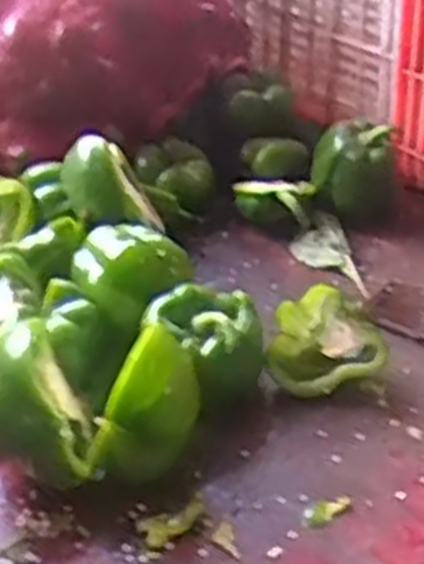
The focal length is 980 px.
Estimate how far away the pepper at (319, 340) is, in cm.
72.3
